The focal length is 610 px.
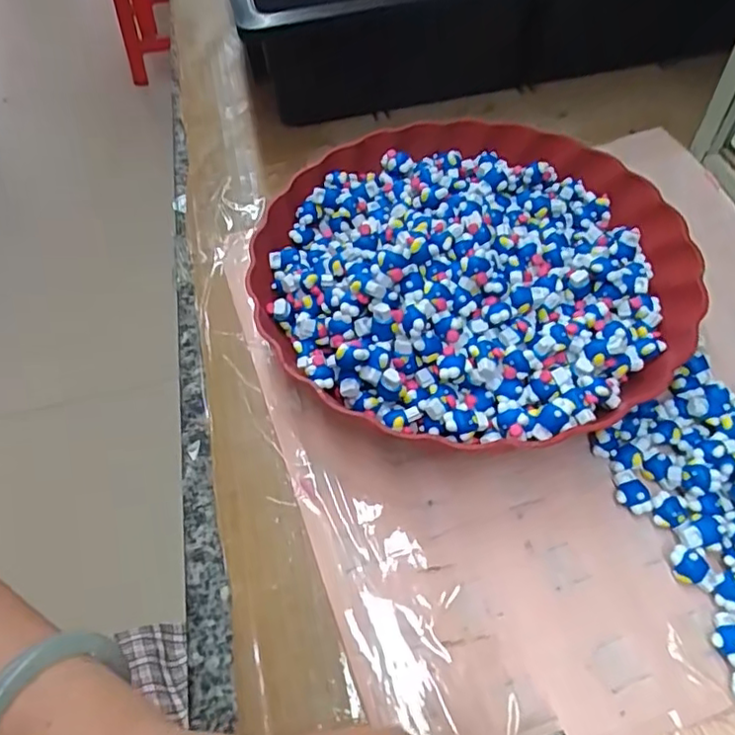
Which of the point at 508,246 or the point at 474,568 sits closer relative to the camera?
the point at 474,568

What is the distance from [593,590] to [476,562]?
0.178ft

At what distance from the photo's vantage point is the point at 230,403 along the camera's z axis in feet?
1.17

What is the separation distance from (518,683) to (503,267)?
0.21 m

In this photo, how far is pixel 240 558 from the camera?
301 millimetres

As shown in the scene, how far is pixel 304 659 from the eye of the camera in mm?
269

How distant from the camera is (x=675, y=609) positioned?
274mm

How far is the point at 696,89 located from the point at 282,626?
53.6 centimetres

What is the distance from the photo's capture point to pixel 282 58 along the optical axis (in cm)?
50.0

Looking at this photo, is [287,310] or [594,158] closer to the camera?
[287,310]

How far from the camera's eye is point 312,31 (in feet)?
1.53

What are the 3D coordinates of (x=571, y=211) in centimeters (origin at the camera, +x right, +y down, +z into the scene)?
(13.3, -10.2, 39.5)

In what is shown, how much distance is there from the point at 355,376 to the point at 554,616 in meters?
0.15

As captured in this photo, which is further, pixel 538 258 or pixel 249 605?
pixel 538 258

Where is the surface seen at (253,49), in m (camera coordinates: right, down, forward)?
(-0.092, -0.256, 0.488)

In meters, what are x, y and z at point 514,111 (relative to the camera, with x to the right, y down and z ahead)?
(0.127, -0.223, 0.526)

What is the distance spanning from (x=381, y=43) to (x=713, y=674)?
0.48 metres

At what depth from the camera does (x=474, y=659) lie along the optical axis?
0.27 meters

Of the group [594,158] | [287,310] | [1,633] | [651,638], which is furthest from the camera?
[594,158]

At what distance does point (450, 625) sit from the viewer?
27.2 centimetres

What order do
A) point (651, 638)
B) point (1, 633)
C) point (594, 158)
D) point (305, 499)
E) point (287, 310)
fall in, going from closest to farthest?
point (1, 633), point (651, 638), point (305, 499), point (287, 310), point (594, 158)

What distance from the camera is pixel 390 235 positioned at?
0.34 m

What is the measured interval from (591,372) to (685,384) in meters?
0.06
